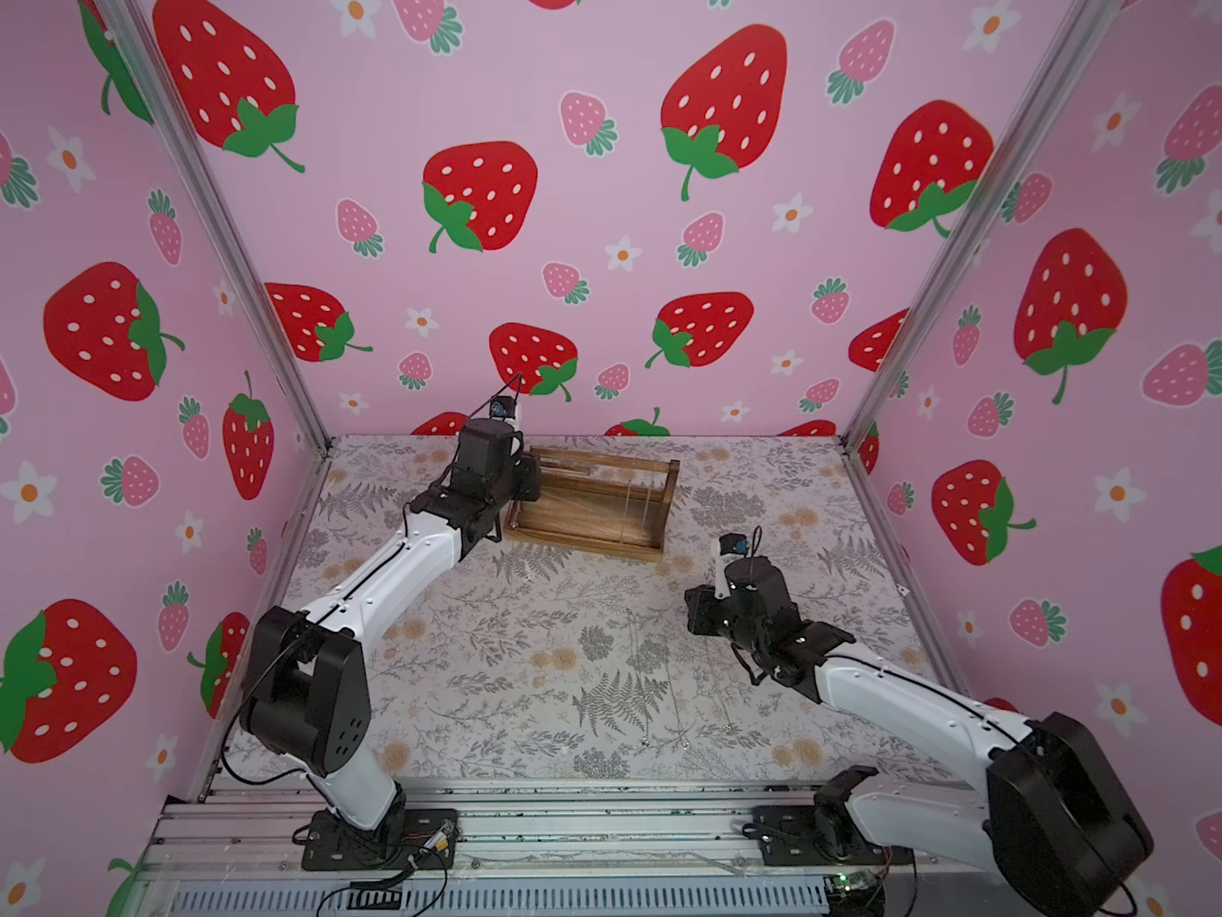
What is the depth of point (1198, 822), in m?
0.593
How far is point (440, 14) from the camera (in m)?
0.720
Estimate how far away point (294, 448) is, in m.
1.187
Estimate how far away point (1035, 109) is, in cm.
76.4
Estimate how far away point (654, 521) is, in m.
1.072
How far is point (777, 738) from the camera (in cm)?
84.3
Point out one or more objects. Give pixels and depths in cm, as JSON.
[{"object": "aluminium base rail", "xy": [530, 850], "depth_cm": 75.3}]
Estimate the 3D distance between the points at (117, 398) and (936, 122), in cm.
118.5
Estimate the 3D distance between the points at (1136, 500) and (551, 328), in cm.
86.6
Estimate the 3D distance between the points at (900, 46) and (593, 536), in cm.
84.0
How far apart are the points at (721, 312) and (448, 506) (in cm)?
69.4
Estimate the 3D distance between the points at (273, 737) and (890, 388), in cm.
121.1
